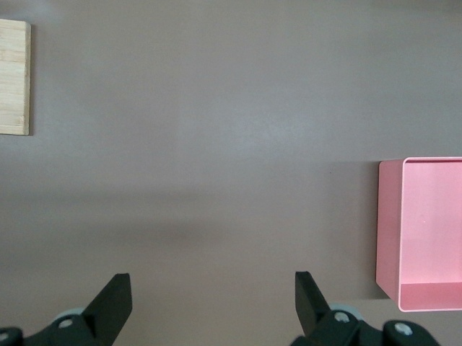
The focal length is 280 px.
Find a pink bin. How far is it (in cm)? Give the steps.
Position in the image: (419, 237)
Opposite edges: (419, 158), (419, 311)
Size in pixels = 311 - 158 = 153 px
Actual size ~ 34.0 cm
Depth = focal length * actual size / size in pixels = 280 * 34.0 / 153 = 62.2 cm
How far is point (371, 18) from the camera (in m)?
0.633
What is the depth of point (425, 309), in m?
0.580
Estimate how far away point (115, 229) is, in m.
0.639
